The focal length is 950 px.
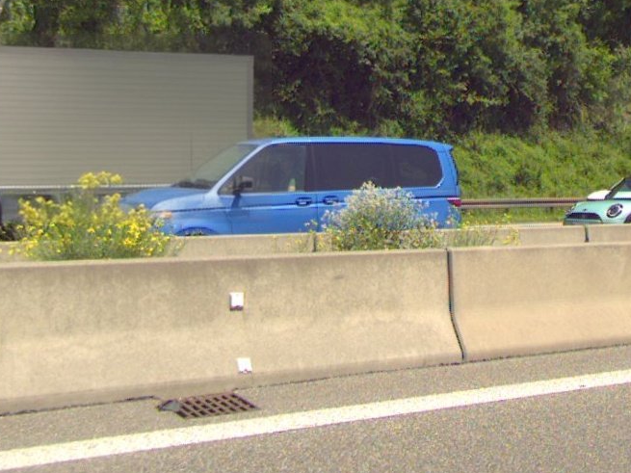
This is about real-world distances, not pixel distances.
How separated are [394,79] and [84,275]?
113 feet

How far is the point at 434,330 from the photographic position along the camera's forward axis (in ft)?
23.4

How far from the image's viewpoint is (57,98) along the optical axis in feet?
66.4

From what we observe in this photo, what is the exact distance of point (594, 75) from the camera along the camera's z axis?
4457 centimetres

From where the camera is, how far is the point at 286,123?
37337 millimetres

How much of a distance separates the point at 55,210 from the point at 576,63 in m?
40.2

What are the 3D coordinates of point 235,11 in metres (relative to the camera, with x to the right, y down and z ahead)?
(-2.92, -7.97, 34.52)

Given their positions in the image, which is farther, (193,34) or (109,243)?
(193,34)

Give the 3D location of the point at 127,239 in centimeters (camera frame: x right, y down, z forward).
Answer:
(-138, 1, 707)

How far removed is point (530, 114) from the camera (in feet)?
142

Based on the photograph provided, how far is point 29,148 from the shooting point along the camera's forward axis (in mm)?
20046

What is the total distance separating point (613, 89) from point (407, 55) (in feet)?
50.6

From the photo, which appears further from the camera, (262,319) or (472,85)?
(472,85)

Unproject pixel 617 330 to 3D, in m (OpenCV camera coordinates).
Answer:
(2.55, 0.76, 7.93)

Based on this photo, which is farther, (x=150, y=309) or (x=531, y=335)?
(x=531, y=335)

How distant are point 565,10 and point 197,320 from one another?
40.0 m

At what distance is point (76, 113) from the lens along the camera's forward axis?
2046 centimetres

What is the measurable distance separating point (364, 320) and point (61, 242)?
2.28 m

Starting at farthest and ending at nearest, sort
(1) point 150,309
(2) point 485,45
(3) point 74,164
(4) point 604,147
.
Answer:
(4) point 604,147 → (2) point 485,45 → (3) point 74,164 → (1) point 150,309

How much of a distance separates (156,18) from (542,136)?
666 inches

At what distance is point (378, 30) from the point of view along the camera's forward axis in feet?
124

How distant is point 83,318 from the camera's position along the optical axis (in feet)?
19.7

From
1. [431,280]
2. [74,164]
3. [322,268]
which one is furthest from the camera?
[74,164]
